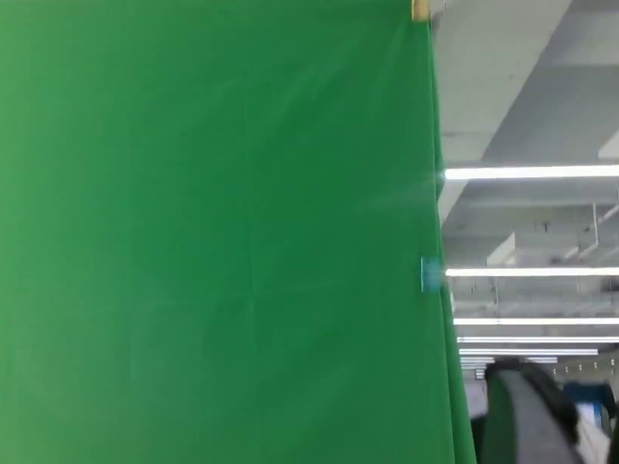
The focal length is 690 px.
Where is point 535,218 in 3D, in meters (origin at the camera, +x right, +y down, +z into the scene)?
(1.570, -0.092, 4.764)

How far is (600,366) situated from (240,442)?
4.776 m

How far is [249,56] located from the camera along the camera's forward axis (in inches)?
30.33

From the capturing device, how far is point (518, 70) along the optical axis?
3025mm

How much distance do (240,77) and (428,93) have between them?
0.207 m

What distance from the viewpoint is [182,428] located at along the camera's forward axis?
26.86 inches

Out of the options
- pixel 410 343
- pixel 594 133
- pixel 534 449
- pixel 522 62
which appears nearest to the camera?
pixel 534 449

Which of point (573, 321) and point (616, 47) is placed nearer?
point (616, 47)

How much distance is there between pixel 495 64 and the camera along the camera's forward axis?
3003 mm

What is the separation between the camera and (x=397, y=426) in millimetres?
662

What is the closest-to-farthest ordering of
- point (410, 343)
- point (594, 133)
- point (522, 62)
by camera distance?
1. point (410, 343)
2. point (522, 62)
3. point (594, 133)

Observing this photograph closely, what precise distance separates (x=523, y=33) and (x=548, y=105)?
975 millimetres

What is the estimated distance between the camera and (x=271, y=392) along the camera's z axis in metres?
0.680

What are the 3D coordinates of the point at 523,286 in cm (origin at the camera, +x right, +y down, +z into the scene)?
(158.1, 40.6, 505.0)

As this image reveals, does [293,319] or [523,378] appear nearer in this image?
[523,378]

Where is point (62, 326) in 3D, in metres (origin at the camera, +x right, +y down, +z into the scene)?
(-0.255, 0.098, 0.717)

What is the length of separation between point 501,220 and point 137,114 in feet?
14.147

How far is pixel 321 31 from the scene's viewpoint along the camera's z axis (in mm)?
772

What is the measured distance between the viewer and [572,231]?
4711mm

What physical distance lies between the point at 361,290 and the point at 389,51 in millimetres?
267

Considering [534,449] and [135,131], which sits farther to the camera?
[135,131]

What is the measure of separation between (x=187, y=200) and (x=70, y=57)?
8.63 inches

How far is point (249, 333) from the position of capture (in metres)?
0.696
